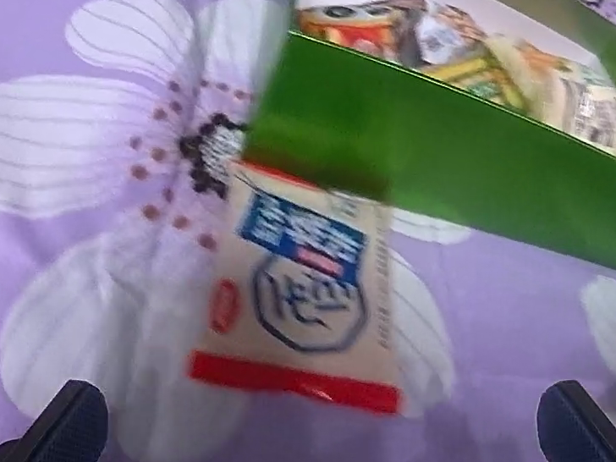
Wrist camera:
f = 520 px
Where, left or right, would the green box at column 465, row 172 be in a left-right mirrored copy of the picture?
left
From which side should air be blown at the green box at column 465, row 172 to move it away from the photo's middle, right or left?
left
